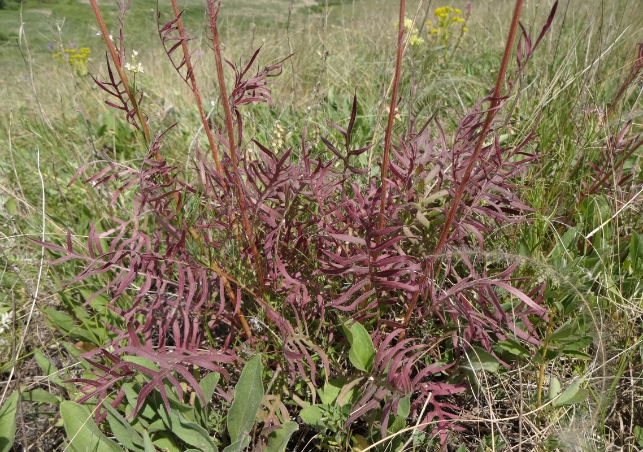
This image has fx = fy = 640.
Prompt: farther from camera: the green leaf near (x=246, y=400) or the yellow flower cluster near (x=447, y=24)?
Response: the yellow flower cluster

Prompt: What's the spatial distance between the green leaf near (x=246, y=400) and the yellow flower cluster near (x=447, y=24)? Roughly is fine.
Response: 76 centimetres

